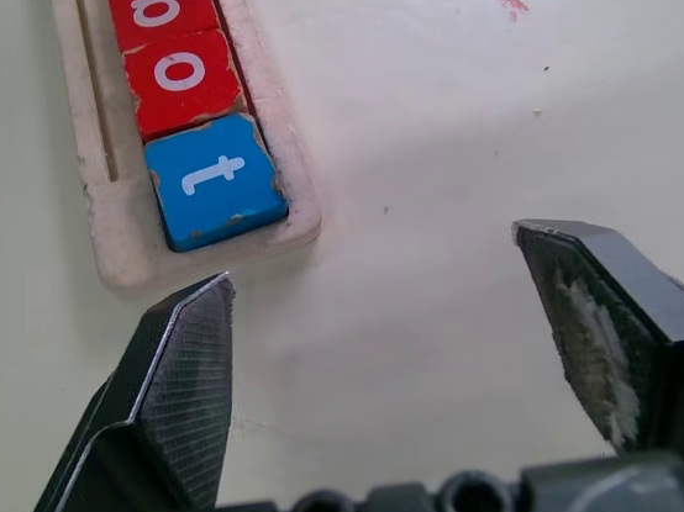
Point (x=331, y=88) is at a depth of 6.1 inches.
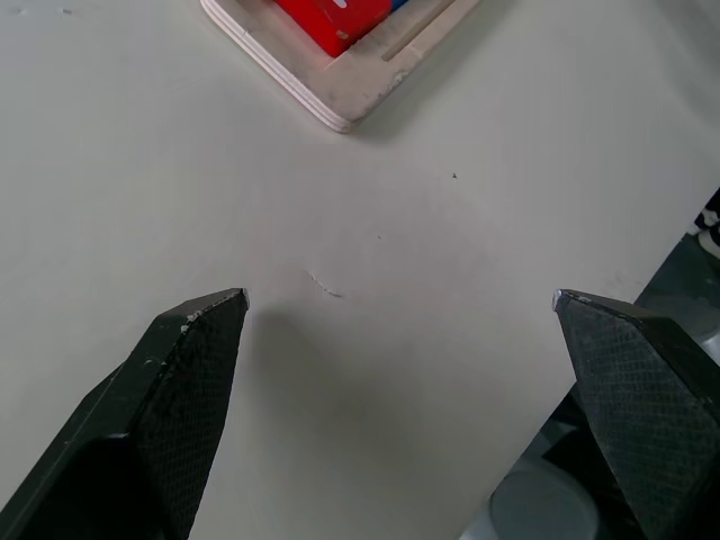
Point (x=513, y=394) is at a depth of 5.0 inches.
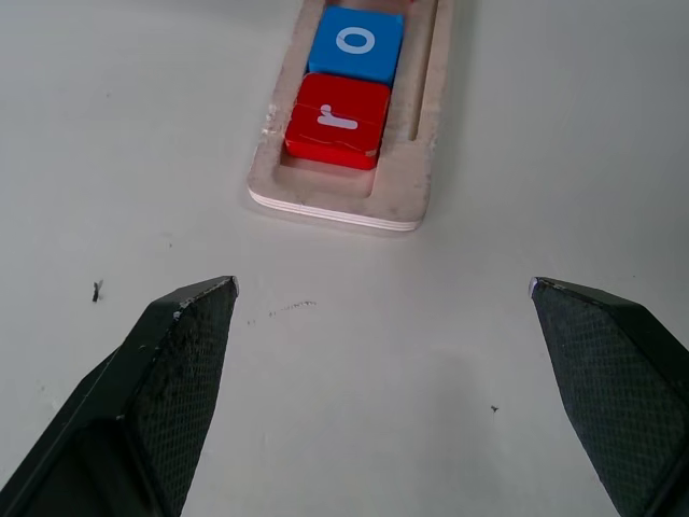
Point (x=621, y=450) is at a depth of 2.7 inches.
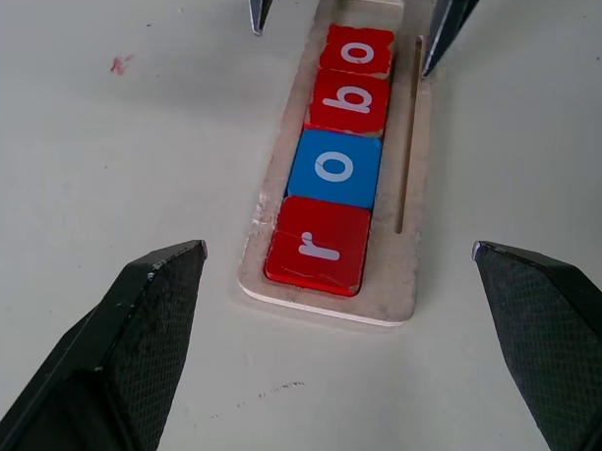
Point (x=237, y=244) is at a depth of 5.5 inches.
